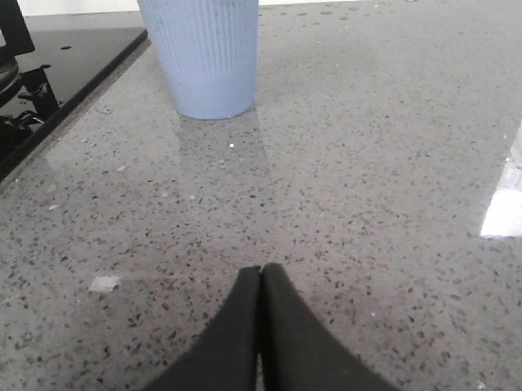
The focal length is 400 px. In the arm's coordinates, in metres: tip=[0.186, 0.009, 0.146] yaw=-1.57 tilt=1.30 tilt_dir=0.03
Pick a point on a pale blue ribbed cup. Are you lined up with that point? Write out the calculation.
Pale blue ribbed cup: at (205, 53)
Going straight down, the gripper lands at: (275, 352)
Error right in the image ≈ -0.031 m
Error up in the image ≈ 0.162 m
Image right, in the arm's axes = (cos(yaw), sin(yaw)) = (cos(-1.57), sin(-1.57)) = (0.001, -1.000)
Image up, in the arm's axes = (-sin(yaw), cos(yaw)) = (1.000, 0.001)
Move = error right × image right + error up × image up = -0.031 × (0.001, -1.000) + 0.162 × (1.000, 0.001) = (0.162, 0.031) m
New position = tip + move = (0.186, 0.009) + (0.162, 0.031) = (0.348, 0.040) m
Length of the move = √(0.162² + 0.031²) = 0.165 m
Lined up (within 0.02 m)? 0.165 ≥ 0.02, so no
